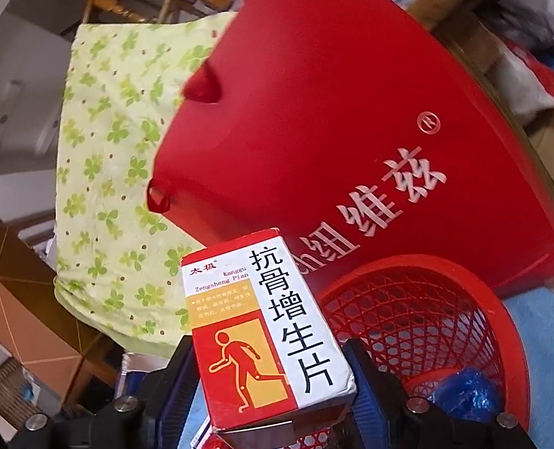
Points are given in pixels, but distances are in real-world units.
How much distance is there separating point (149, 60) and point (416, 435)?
1.08 metres

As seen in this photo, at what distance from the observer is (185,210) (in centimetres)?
29.5

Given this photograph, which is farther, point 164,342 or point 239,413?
point 164,342

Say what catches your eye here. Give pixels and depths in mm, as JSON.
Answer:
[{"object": "blue wrapper", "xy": [464, 391], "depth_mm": 181}, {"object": "basket", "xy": [428, 307], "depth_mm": 217}]

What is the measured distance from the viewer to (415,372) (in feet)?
0.89

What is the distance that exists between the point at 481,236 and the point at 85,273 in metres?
1.47

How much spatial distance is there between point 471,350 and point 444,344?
31mm

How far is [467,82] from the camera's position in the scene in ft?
0.58

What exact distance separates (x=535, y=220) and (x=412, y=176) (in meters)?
0.11

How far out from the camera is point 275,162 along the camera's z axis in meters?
0.22

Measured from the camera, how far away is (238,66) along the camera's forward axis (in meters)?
0.18

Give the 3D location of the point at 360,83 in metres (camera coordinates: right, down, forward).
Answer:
(0.050, -0.086, 0.174)

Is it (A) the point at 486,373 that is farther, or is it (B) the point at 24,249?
(B) the point at 24,249

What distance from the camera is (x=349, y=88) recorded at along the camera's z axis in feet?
0.58

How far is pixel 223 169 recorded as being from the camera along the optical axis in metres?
0.23

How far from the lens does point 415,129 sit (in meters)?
0.18

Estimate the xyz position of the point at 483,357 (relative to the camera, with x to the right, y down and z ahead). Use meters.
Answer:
(0.156, 0.094, 0.187)

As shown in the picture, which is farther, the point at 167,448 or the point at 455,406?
the point at 455,406
